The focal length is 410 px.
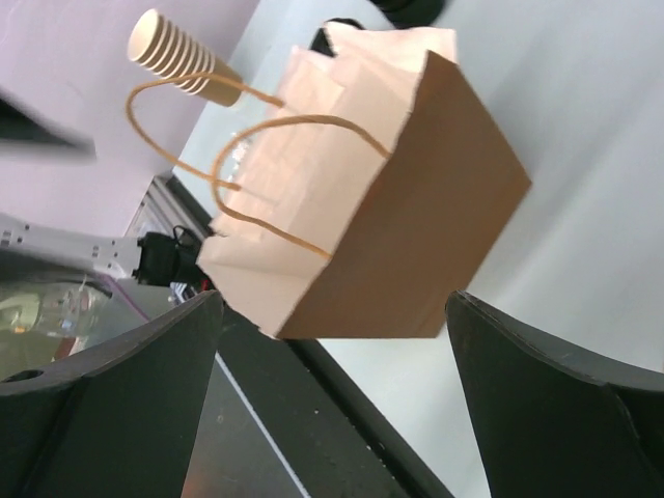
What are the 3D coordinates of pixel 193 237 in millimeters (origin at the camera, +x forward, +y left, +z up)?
(802, 284, 29)

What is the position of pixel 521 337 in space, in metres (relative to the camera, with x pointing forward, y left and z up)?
(0.096, -0.044, -0.020)

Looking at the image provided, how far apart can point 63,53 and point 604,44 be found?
828 mm

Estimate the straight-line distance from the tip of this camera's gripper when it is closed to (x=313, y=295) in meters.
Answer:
0.119

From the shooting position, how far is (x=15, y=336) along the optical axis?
3.088ft

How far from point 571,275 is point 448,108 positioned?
0.248 meters

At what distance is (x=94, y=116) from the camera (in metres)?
0.796

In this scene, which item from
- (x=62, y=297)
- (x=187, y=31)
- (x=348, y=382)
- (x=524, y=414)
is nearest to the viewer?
(x=524, y=414)

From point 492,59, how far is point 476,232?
0.242 meters

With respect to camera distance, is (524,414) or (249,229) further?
(249,229)

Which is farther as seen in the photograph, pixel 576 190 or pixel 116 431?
pixel 576 190

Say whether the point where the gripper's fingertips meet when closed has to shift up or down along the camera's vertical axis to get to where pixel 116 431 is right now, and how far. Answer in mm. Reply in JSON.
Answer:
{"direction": "down", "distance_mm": 19}

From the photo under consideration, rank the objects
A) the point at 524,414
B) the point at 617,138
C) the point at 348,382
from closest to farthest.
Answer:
the point at 524,414 < the point at 617,138 < the point at 348,382

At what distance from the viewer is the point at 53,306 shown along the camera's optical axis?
0.901 m

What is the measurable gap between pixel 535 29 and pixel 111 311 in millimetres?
995

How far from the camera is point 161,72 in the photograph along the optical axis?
0.668 m

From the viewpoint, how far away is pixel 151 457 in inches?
3.70

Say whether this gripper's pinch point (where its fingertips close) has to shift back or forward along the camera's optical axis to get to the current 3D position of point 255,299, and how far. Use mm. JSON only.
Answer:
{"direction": "forward", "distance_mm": 147}

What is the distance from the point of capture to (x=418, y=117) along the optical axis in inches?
9.59

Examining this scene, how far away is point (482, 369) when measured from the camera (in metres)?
0.115

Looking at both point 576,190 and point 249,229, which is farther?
point 576,190

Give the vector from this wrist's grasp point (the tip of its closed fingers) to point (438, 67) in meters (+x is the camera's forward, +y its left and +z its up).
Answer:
(0.088, -0.061, 0.125)

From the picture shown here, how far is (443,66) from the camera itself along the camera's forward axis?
239mm

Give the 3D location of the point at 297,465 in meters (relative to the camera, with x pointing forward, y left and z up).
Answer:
(0.561, 0.055, -0.297)

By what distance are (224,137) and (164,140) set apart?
0.185 m

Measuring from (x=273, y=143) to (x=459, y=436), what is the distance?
0.364 meters

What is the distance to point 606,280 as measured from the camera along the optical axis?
1.270 feet
